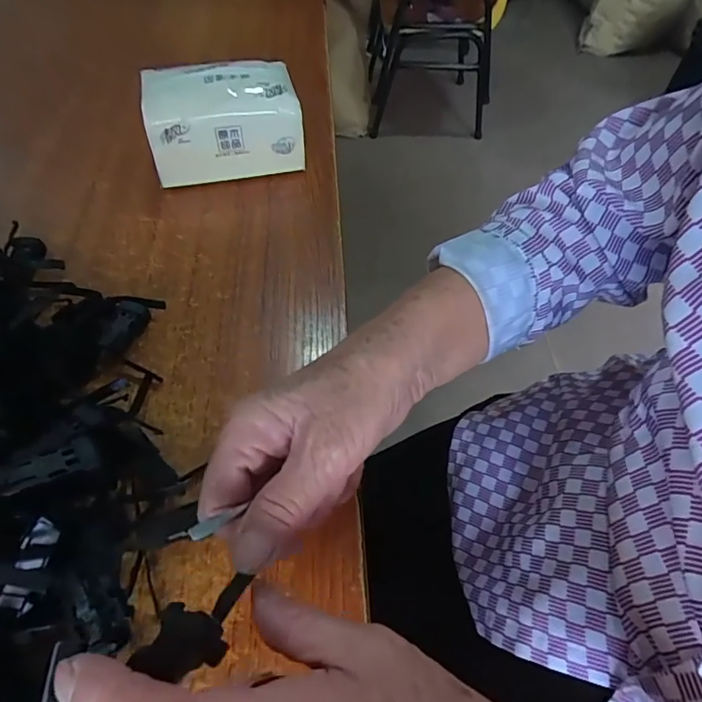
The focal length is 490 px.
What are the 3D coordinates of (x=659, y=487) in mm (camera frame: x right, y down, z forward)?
(163, 72, 256)

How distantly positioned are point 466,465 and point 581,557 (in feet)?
0.45

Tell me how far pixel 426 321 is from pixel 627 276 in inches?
5.96

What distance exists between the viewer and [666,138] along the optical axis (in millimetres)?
258

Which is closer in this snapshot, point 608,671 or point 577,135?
point 608,671

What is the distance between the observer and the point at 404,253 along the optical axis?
186.9cm

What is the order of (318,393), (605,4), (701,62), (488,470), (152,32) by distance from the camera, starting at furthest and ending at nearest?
(605,4) > (701,62) > (152,32) > (488,470) > (318,393)

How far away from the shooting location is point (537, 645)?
0.29 m

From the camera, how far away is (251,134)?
1.395ft

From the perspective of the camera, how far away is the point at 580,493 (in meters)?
0.31

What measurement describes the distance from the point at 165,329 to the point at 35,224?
15.5 centimetres

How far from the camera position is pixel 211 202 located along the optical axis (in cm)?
44.3

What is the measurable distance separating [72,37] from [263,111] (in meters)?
0.70

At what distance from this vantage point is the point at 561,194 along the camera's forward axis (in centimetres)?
30.1

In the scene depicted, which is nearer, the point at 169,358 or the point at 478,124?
the point at 169,358

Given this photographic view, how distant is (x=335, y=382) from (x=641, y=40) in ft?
7.26

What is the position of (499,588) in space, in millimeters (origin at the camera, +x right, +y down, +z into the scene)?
(101, 162, 332)

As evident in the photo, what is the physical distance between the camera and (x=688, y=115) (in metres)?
0.25

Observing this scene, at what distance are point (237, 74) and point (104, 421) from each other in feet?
1.05

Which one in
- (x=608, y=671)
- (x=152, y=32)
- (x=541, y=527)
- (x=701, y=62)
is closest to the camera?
(x=608, y=671)

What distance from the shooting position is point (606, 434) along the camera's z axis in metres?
0.33

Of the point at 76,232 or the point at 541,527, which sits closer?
the point at 541,527

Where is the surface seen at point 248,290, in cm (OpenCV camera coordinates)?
(-8.0, -4.7, 38.0)
